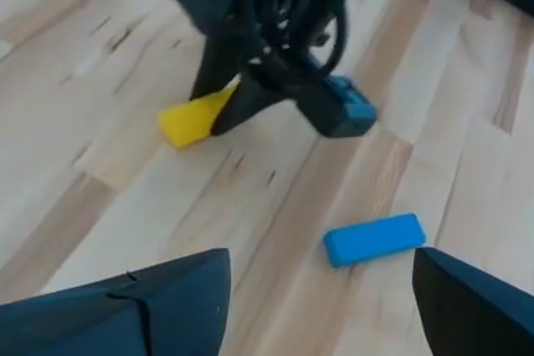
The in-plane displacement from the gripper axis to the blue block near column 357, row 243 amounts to 1.7 inches to the right and 3.5 inches down.
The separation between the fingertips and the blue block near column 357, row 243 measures 8.5 inches.
